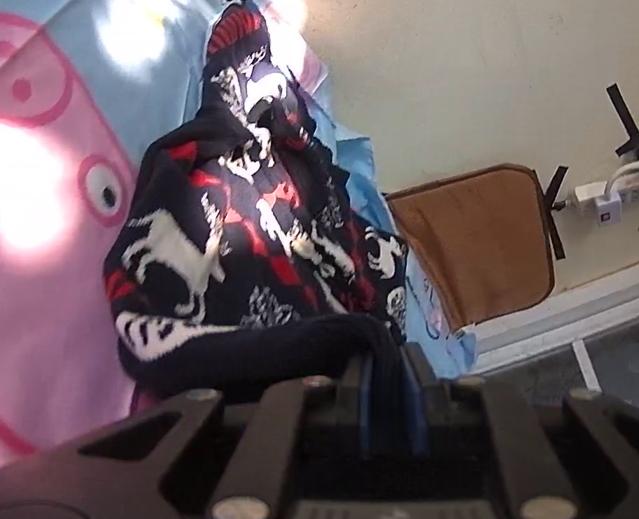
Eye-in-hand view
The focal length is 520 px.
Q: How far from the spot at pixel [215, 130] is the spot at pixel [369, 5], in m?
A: That's roughly 0.365 m.
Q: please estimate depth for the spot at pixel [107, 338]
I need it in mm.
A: Somewhere near 202 mm.
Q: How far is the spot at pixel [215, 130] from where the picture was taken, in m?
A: It's 0.302 m away.
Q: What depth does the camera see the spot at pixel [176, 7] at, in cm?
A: 34.4 cm, roughly.
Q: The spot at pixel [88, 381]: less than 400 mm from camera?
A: yes
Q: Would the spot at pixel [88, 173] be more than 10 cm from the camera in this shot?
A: yes
